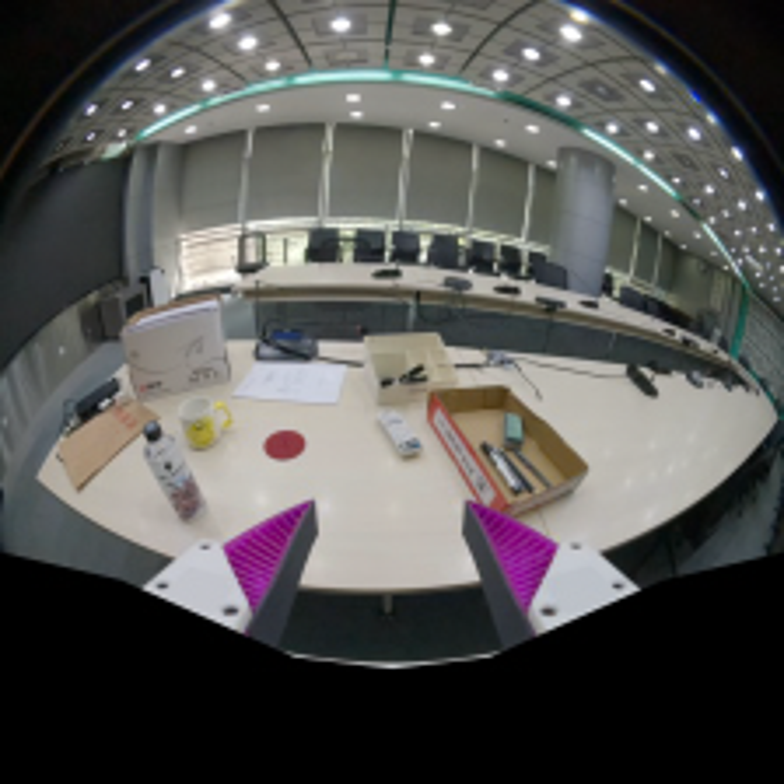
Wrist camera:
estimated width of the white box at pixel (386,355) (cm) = 21
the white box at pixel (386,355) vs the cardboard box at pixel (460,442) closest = cardboard box
